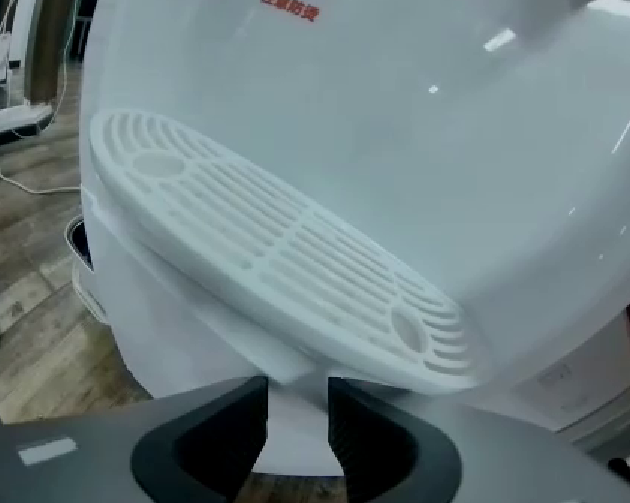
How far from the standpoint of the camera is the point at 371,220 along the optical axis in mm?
101

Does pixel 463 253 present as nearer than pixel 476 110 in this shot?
No

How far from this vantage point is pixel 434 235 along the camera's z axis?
0.308 feet

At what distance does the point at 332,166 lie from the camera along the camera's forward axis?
9.7cm

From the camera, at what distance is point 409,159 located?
8.6 centimetres

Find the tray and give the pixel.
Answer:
(285, 252)

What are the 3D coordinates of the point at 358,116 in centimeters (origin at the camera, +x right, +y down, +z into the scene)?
(1.8, -5.5, 8.5)

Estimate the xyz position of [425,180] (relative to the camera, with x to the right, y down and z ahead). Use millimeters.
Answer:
(45, -29, 87)

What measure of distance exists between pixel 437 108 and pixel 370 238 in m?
0.062

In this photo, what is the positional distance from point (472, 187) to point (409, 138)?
0.106 feet

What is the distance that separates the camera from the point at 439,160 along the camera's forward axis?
0.269 ft

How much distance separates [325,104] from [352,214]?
5.0cm

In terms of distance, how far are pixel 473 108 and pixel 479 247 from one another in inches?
2.25

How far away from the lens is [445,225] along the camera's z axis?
0.091 meters

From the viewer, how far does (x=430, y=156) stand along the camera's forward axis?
0.271 feet

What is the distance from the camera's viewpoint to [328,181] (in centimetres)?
10.0
